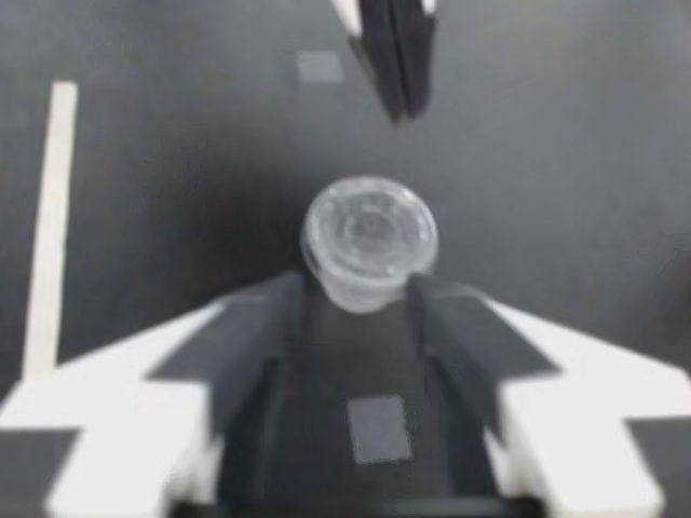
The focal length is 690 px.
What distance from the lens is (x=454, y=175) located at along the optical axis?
0.28 meters

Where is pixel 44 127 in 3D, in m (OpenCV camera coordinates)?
(-0.123, -0.049, 0.263)

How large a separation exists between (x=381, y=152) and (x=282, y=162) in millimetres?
41

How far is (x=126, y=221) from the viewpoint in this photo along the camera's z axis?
0.816ft

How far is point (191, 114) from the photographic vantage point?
0.28 m

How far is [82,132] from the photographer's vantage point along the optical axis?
10.44 inches

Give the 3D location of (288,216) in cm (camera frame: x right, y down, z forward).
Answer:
(-2.9, -1.5, 26.0)

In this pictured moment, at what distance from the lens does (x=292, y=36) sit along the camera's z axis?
0.31 m

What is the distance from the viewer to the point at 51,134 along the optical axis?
0.860 feet

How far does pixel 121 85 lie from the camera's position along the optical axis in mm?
279

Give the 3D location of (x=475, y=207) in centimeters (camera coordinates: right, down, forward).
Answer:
(4.3, -1.9, 27.6)

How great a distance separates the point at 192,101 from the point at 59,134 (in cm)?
5.2

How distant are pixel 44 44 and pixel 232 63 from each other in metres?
0.08

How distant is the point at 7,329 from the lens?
0.22m

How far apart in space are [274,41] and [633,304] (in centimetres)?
18.7

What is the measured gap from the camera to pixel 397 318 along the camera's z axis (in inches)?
9.66

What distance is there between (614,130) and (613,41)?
59 mm

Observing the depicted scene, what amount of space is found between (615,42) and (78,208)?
26.0cm

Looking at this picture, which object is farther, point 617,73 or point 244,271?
point 617,73
